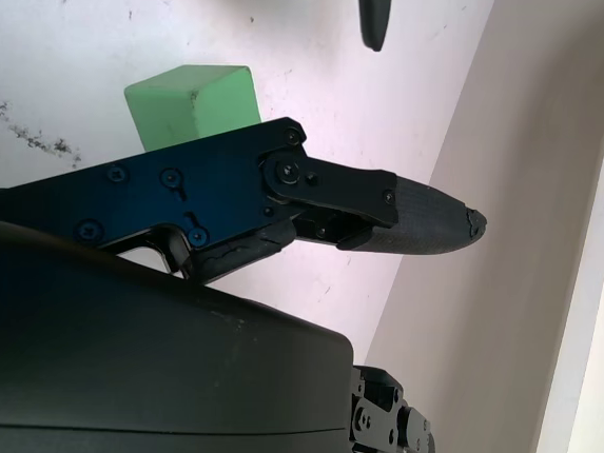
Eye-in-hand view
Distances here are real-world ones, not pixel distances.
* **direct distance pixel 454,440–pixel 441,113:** 56.9 centimeters
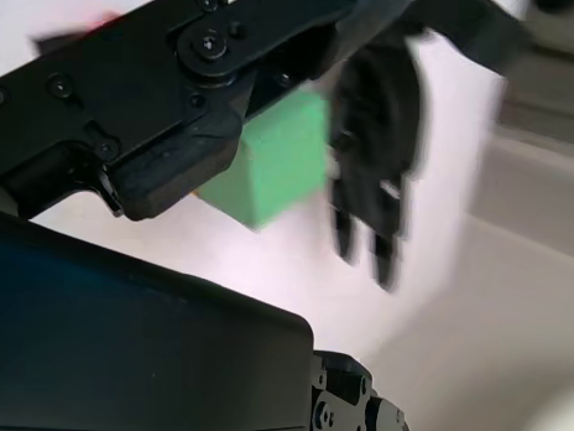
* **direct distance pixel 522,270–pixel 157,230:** 109.1 centimeters
